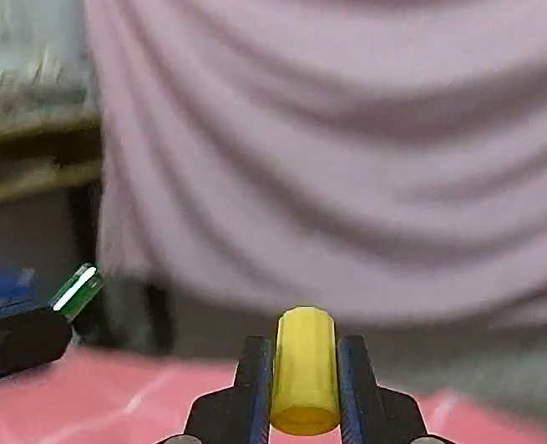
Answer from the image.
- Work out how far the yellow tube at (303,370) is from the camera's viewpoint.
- 0.105 m
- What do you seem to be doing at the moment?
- I seem to be picking up or moving an object with my gripper.
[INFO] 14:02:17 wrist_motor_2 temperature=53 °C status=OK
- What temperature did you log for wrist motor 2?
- The logged temperature for wrist motor 2 was 53 °C.
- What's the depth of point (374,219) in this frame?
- 1.031 m
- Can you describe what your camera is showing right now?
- I see a yellow cylinder held between two dark gripper fingers, with a green shiny object at the left, a pinkish-red surface below and a draped mauve cloth behind.
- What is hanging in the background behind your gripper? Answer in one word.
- Cloth
